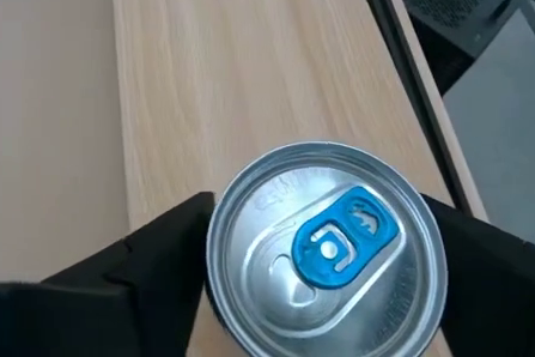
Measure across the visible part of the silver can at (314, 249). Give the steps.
Actual size ≈ 5.2 cm
Opposite edges: (207, 249), (442, 249)
Size in the image = 442 − 207 = 235 px
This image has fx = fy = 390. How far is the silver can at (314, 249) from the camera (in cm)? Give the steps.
Depth = focal length × actual size / size in the image = 390 × 5.2 / 235 = 8.6 cm
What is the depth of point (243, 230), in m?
0.089
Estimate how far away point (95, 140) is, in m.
0.287
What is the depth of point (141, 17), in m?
0.291
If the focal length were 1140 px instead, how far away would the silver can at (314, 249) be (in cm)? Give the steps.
Depth = focal length × actual size / size in the image = 1140 × 5.2 / 235 = 25.2 cm
